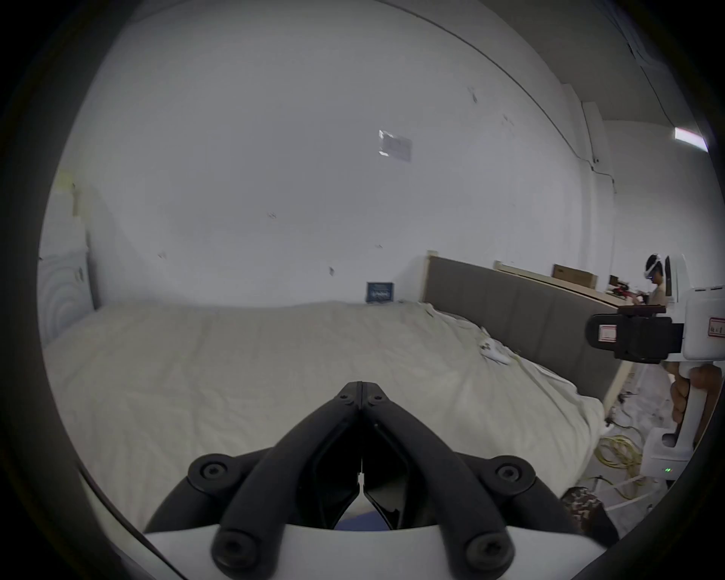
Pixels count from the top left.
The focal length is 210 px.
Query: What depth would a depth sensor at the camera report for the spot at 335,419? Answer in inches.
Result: Approx. 3.0 in
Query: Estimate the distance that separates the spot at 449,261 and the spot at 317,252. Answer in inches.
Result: Approx. 28.3 in
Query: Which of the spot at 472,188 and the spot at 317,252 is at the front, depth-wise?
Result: The spot at 317,252
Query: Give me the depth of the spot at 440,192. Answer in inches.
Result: Approx. 50.9 in
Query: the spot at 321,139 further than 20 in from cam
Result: Yes
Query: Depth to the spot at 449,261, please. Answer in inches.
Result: Approx. 43.2 in
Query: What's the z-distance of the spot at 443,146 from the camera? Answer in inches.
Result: Approx. 47.6 in
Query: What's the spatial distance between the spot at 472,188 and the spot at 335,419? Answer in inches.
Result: Approx. 69.5 in
